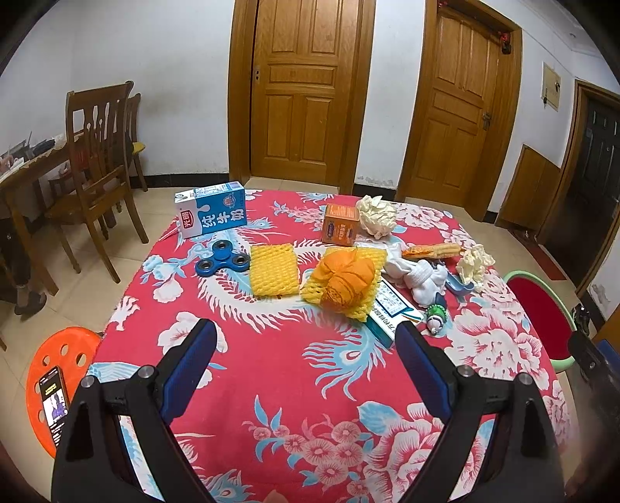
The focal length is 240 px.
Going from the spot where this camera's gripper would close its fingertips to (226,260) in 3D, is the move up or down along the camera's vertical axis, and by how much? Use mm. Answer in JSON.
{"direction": "up", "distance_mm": 30}

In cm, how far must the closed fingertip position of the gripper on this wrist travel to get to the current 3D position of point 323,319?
11.6

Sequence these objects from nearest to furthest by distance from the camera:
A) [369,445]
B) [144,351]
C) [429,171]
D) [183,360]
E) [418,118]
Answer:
[183,360]
[369,445]
[144,351]
[418,118]
[429,171]

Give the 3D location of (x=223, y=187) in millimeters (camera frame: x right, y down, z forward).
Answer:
(-129, -106, 339)

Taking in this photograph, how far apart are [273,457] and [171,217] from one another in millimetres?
1650

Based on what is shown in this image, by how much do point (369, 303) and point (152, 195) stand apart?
212.6cm

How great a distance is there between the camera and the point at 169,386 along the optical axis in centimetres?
6.2

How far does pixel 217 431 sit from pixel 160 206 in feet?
6.058

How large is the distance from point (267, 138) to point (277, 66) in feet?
2.107

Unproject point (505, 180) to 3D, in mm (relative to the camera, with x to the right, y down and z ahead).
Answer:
(1816, -698, 1538)

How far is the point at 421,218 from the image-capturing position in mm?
448

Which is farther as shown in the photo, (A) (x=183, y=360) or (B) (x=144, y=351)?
(B) (x=144, y=351)

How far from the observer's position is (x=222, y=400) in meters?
0.163

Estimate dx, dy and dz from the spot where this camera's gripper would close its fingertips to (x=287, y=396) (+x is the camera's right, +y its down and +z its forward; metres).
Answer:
(-0.016, 0.082, 0.043)

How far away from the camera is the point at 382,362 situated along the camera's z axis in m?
0.202

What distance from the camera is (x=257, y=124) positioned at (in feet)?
5.724

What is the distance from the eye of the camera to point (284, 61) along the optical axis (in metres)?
1.389

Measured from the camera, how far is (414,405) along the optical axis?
0.165 metres

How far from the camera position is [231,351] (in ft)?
0.666

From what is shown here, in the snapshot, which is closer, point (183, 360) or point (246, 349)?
point (183, 360)

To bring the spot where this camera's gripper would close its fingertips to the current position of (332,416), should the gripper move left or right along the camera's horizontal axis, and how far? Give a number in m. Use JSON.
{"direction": "right", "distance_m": 0.021}

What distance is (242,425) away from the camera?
149mm

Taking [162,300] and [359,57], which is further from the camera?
[359,57]

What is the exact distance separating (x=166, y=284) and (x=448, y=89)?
7.308 ft

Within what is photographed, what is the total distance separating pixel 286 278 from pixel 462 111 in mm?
2202

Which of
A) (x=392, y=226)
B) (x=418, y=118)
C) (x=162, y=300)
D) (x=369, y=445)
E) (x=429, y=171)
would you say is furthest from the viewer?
(x=429, y=171)

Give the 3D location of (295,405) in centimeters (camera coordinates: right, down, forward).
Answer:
(-1.0, 12.2, 16.7)
